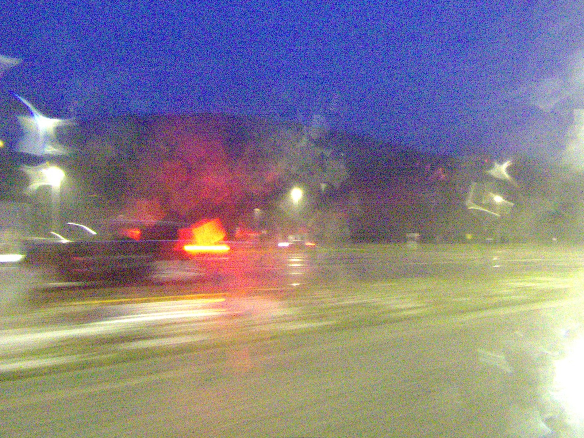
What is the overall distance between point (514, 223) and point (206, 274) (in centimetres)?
2980

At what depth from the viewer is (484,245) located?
25001 mm

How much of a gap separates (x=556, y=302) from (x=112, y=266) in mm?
9009

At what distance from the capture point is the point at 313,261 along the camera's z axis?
1328cm

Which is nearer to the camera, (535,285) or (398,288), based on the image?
(398,288)

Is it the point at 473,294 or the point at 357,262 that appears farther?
the point at 357,262

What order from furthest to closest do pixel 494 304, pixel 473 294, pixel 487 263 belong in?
pixel 487 263 → pixel 473 294 → pixel 494 304

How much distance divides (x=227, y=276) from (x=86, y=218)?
11.3 feet

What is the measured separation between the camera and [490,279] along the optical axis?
8889 millimetres

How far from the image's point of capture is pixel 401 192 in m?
70.1

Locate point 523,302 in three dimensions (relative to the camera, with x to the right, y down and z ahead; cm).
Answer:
(443, 152, 676)

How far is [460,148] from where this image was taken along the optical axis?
114ft

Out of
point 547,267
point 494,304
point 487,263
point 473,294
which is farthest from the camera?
point 487,263

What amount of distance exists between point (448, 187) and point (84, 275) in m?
31.3

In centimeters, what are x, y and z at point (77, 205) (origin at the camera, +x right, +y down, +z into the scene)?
(-435, -27, 740)

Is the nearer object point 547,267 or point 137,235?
point 137,235

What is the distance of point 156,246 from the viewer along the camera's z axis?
26.5 feet

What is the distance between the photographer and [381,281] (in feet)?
27.2

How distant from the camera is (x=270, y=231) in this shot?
69.4m

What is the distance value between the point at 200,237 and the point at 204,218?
52 cm

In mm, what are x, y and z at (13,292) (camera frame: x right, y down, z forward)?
(-5290, 1333, 6928)

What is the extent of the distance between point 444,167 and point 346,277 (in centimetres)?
2888

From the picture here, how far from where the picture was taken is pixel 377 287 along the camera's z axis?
7549 mm
